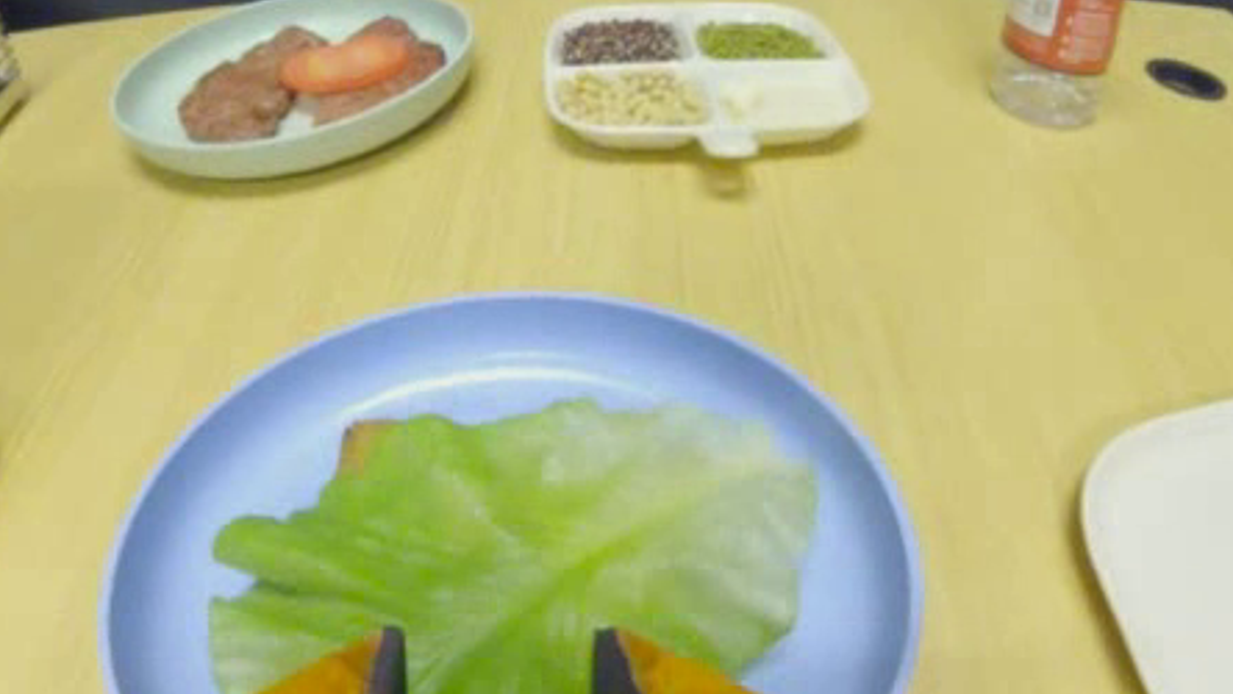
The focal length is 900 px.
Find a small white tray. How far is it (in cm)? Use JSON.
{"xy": [787, 101], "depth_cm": 42.7}
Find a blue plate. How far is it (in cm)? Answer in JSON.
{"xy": [465, 356], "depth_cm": 29.2}
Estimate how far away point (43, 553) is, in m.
0.242
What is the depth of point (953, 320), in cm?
30.4
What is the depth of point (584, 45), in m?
0.496
